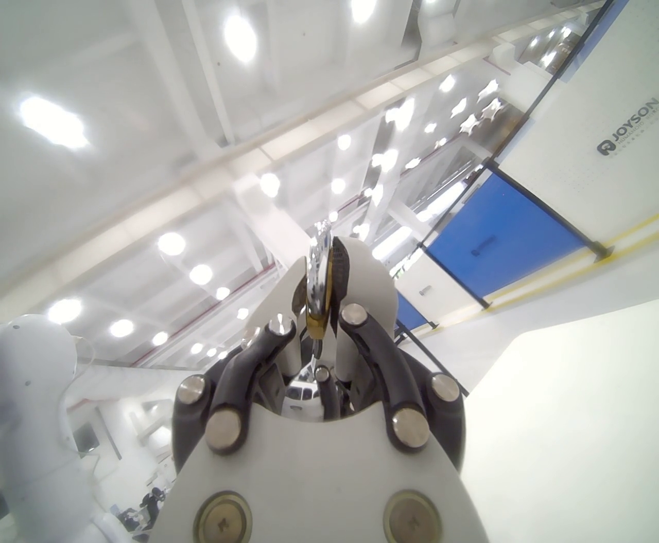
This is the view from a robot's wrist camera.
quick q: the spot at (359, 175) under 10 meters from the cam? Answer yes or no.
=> Yes
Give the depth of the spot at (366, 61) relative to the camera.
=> 4.09 meters
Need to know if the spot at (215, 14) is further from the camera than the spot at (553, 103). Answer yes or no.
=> Yes
